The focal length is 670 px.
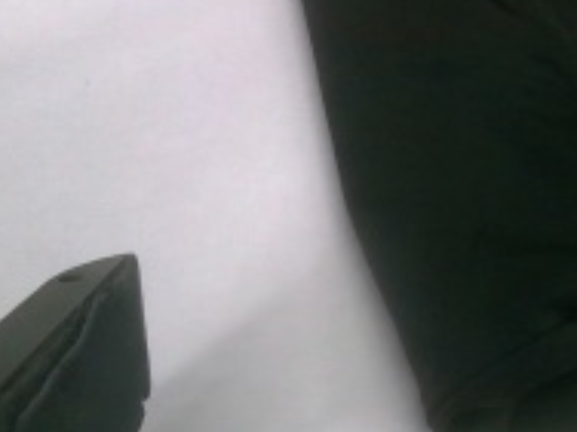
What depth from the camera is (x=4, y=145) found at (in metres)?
0.15

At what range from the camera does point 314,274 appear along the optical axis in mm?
151

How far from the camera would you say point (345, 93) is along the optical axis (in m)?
0.18

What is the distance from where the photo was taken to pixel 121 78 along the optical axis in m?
0.17

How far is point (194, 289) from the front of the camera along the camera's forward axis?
143 millimetres

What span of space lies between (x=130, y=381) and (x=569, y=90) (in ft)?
0.54

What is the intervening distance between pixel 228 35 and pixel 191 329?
8.6 cm

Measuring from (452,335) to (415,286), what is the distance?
0.047 feet

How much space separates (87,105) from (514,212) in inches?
4.22

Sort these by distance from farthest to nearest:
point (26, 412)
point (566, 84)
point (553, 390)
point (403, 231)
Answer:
1. point (566, 84)
2. point (403, 231)
3. point (553, 390)
4. point (26, 412)

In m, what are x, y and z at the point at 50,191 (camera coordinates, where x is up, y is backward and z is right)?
(0.005, -0.147, -0.051)

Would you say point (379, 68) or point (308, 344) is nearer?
point (308, 344)

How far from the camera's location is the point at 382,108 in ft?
0.58

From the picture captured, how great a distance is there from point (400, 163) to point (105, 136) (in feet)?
0.23

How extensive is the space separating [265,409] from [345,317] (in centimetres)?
2.8

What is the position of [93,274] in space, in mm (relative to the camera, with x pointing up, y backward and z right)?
(-8, -90, -25)

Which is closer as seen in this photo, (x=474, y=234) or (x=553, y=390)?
(x=553, y=390)

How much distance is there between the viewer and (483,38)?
20.0cm

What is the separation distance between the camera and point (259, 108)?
173 millimetres

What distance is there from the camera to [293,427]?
0.13m

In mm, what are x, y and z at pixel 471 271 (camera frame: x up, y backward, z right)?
(-13, -149, 42)

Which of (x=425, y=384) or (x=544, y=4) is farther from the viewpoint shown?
(x=544, y=4)

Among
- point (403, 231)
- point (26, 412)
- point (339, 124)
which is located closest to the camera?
point (26, 412)
